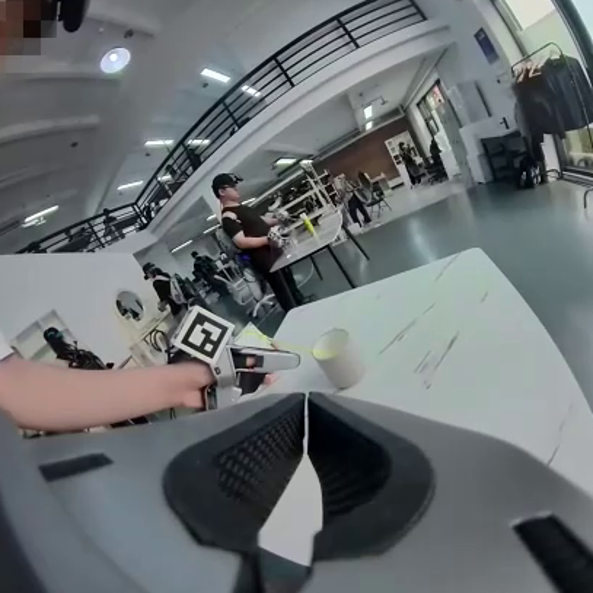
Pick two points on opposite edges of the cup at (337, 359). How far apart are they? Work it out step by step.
Physical size ≈ 7.4 cm
Opposite edges: (322, 370), (355, 348)
Size in the image = √((355 - 322)² + (370 - 348)²) = 40 px
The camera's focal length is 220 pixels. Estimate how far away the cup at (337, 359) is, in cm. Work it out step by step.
Depth = focal length · physical size / size in the image = 220 · 7.4 / 40 = 40.7 cm
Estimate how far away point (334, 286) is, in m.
2.765
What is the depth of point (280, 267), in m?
1.791
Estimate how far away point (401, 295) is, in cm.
58.8
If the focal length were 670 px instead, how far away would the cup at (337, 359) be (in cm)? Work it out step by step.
Depth = focal length · physical size / size in the image = 670 · 7.4 / 40 = 124.0 cm
